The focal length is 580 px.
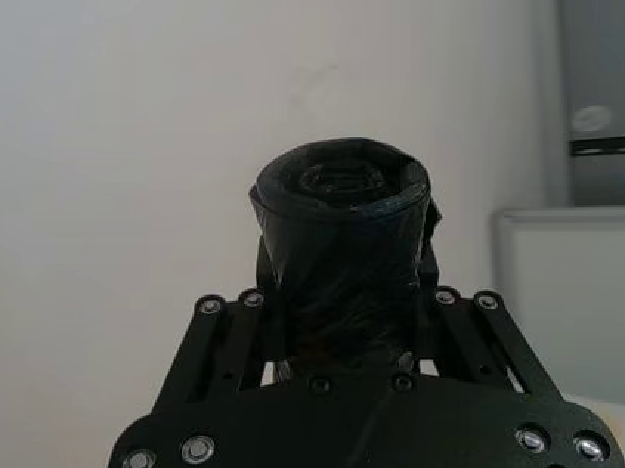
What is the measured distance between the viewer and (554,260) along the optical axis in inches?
28.13

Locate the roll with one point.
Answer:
[342, 223]

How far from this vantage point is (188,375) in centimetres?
14.2

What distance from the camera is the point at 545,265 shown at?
722 mm

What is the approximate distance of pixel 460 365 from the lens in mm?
149

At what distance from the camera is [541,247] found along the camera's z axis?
72.3 cm
